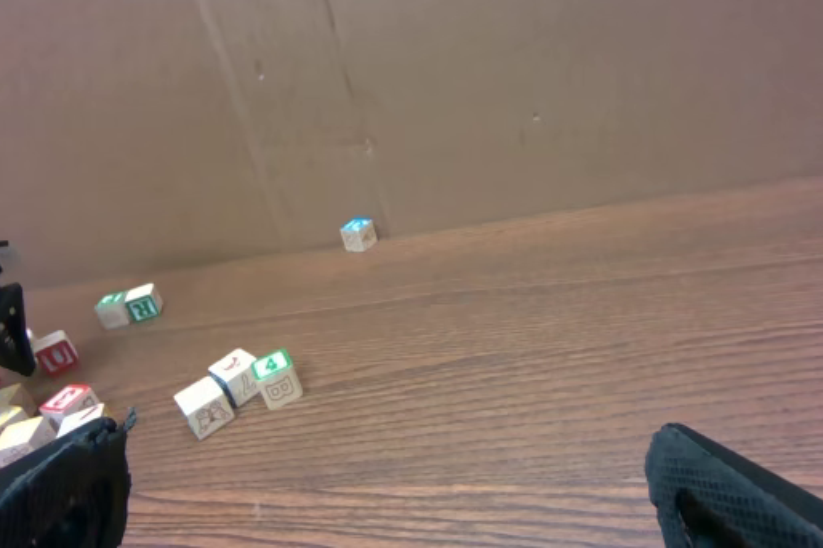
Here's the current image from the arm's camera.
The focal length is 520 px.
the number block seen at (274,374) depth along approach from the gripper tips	25.0 centimeters
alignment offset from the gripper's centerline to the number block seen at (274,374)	left 9.7 centimeters and down 17.3 centimeters
